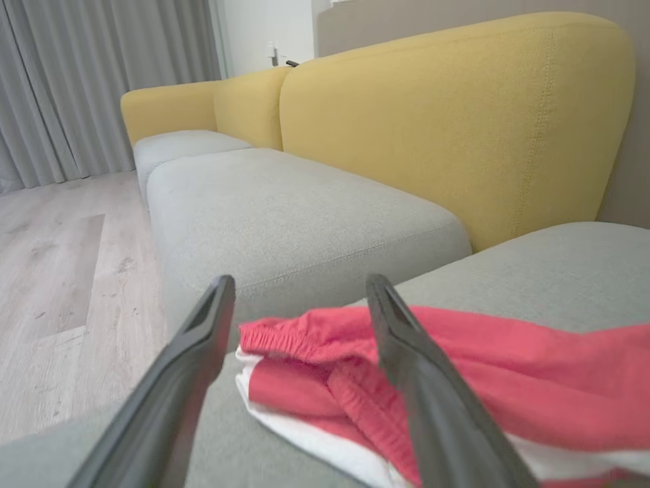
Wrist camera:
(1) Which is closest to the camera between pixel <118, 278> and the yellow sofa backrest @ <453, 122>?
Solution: The nearer to the camera, of pixel <118, 278> and the yellow sofa backrest @ <453, 122>, is the yellow sofa backrest @ <453, 122>.
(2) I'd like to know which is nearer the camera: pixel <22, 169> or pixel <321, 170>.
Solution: Comparing pixel <22, 169> and pixel <321, 170>, the smaller distance from the camera belongs to pixel <321, 170>.
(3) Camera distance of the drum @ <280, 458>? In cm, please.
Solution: The camera can't see the drum from here.
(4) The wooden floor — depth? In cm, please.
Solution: The distance from the camera to the wooden floor comes out to 124.4 centimeters.
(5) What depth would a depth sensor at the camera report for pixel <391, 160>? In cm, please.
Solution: The distance between the lens and pixel <391, 160> is 88.5 centimeters.
